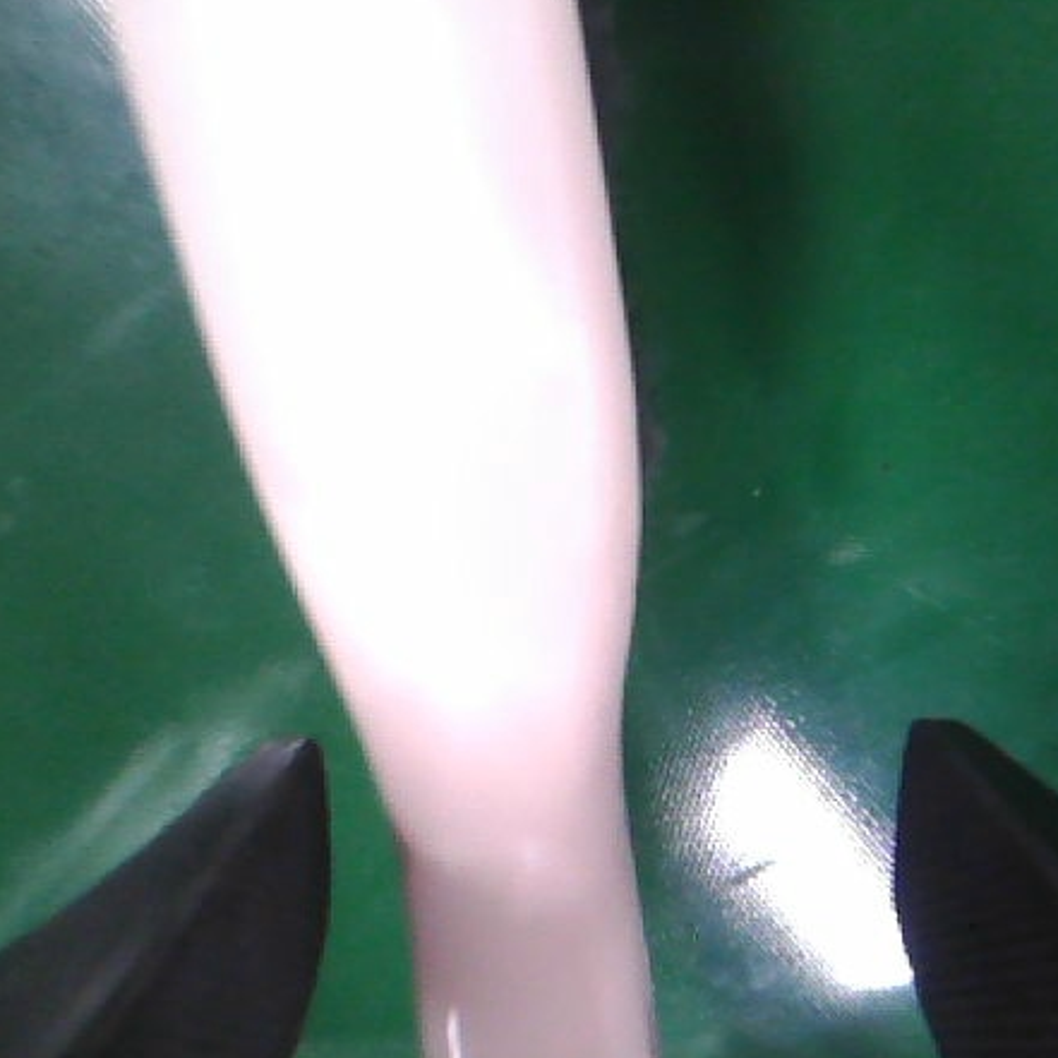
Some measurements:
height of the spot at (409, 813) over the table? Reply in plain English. It's 0.061 m up.
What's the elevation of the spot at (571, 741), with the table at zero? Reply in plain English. Its height is 0.059 m.
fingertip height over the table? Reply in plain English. I'd estimate 0.063 m.
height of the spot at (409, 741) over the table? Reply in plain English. It's 0.061 m up.
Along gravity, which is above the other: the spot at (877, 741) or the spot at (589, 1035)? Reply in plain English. It's the spot at (589, 1035).
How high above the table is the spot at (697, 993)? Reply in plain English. Its height is 0.000 m.
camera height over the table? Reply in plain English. The camera is at 0.168 m.
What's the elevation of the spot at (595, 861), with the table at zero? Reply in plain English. Its height is 0.059 m.
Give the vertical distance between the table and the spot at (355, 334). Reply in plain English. Its height is 0.062 m.
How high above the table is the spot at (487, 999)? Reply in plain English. It's 0.065 m up.
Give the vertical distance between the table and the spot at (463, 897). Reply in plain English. Its height is 0.063 m.
